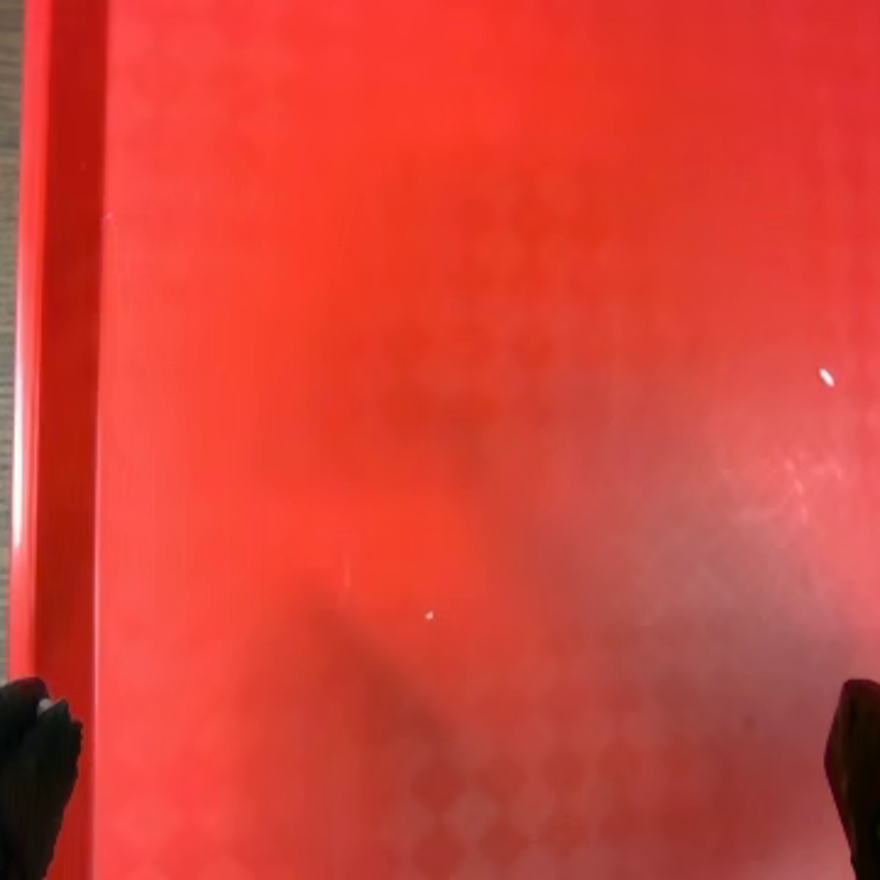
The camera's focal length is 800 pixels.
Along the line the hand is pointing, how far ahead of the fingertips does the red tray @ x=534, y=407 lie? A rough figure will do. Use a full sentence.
The fingertips would draw level with the red tray after a forward move of 126 millimeters.
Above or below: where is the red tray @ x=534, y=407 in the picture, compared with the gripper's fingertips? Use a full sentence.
The red tray @ x=534, y=407 appears above the gripper's fingertips in the picture.
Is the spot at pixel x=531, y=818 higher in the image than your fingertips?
No.
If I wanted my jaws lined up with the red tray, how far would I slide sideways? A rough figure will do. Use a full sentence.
Centering the tool tip on the red tray calls for a sideways translation of 23 millimeters to the right.
